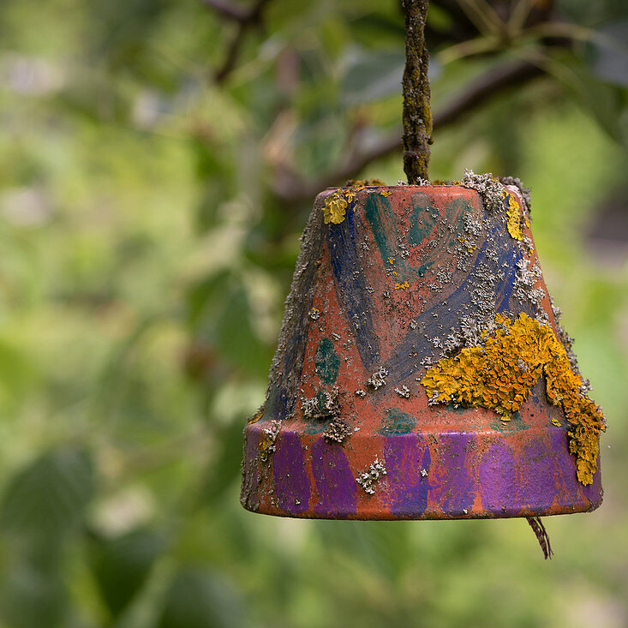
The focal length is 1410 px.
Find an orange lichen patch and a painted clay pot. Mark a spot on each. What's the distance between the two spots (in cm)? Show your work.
Orange lichen patch: at (516, 380), depth ≈ 43.2 cm
Painted clay pot: at (422, 367), depth ≈ 43.1 cm
Gap in the image plane ≈ 2.9 cm
Depth gap = 43.2 − 43.1 = 0.1 cm
Distance = √(gap in the image plane² + depth gap²) = √(2.9² + 0.1²) = 2.9 cm
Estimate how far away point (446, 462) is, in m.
0.41
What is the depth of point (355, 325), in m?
0.44
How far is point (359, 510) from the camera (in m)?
0.42
